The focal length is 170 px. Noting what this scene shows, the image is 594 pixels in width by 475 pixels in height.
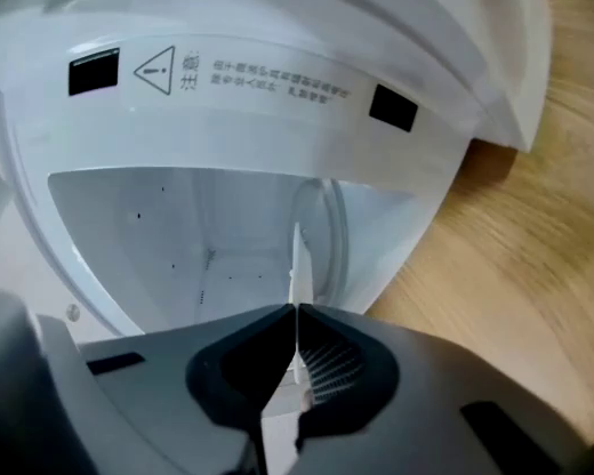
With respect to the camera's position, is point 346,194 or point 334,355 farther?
point 346,194

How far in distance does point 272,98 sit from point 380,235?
10.4 centimetres

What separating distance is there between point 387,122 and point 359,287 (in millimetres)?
120

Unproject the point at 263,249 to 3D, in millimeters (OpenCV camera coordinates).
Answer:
(-77, 28, 393)

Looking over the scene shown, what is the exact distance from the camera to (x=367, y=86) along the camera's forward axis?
4.2 cm

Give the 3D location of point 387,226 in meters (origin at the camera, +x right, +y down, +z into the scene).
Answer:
(0.060, -0.006, 0.105)

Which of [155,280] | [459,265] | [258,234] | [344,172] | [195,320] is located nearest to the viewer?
[344,172]

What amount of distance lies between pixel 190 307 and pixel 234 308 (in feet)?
0.258

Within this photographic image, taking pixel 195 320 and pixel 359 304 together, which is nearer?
pixel 359 304

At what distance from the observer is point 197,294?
28.1 cm

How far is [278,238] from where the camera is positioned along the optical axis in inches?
14.74

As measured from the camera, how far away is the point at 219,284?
32.5 cm

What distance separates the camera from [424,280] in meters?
0.119

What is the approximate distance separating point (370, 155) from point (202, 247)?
37.0 cm

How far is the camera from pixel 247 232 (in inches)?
14.16

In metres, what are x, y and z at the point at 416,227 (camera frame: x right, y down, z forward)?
(0.077, -0.005, 0.098)

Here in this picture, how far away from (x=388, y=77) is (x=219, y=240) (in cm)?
38.5

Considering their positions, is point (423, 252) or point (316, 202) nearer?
point (423, 252)

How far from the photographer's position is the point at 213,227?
13.39 inches

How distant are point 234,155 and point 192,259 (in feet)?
1.016

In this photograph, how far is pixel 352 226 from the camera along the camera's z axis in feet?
0.444

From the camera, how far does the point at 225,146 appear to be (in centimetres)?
4.6

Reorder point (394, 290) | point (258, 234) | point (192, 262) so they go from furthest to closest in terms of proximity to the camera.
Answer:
point (258, 234) > point (192, 262) > point (394, 290)
